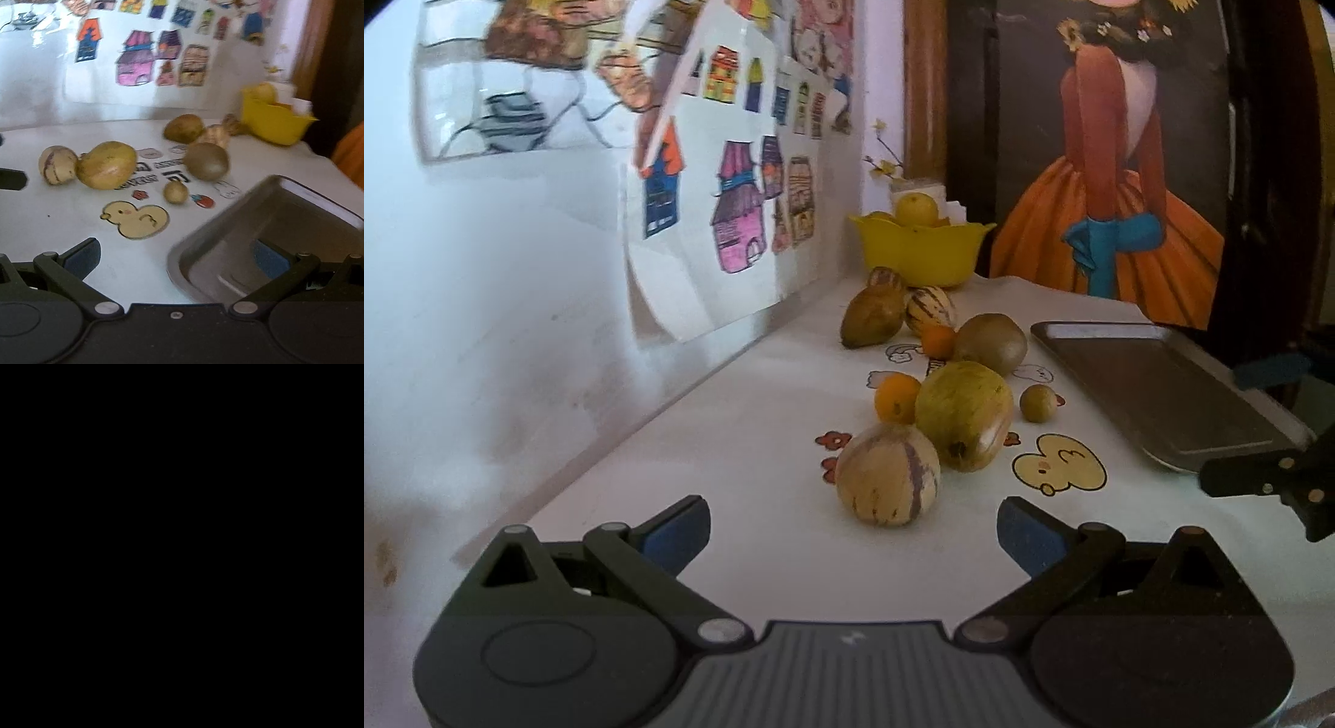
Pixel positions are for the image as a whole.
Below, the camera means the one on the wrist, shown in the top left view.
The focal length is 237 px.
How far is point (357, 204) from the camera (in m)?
0.393
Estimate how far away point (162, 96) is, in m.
0.470
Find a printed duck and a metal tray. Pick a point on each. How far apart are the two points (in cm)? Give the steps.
Printed duck: pixel (137, 218), depth ≈ 24.4 cm
Metal tray: pixel (240, 249), depth ≈ 23.7 cm
Difference in the image plane ≈ 11.4 cm
Depth difference = 24.4 − 23.7 = 0.7 cm
Total distance = √(difference in the image plane² + depth difference²) = √(11.4² + 0.7²) = 11.4 cm
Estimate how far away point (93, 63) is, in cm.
35.6
